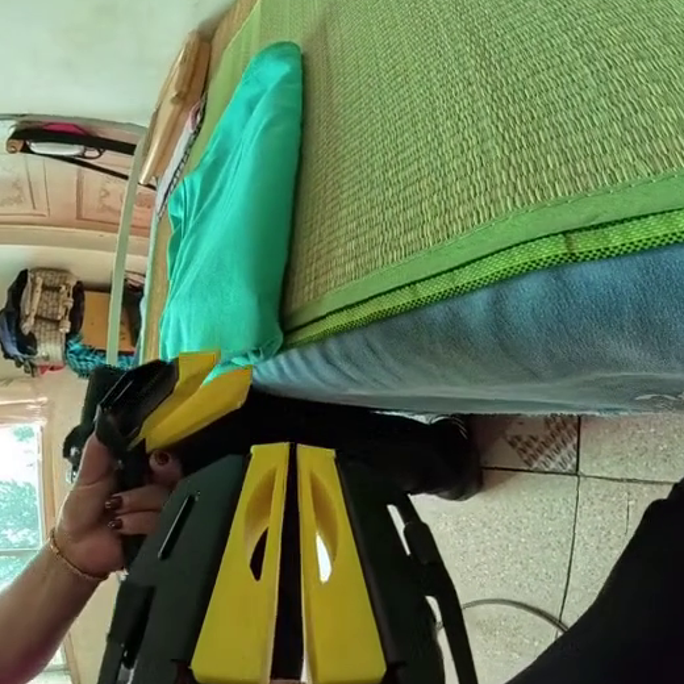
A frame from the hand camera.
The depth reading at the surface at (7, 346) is 1.813 m.
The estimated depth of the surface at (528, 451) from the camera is 0.663 m.
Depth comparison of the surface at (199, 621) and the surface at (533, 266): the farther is the surface at (533, 266).
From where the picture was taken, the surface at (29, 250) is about 1.728 m away.
